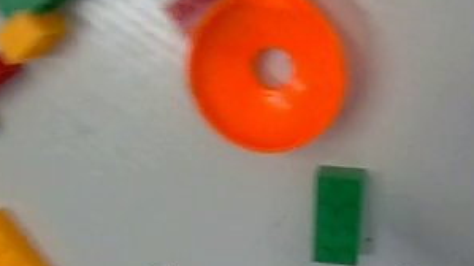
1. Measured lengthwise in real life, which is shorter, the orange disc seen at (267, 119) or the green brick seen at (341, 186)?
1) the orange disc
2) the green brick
2)
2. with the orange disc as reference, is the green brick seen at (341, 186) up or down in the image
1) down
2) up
1)
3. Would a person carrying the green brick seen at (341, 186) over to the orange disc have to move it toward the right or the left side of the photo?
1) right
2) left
2)
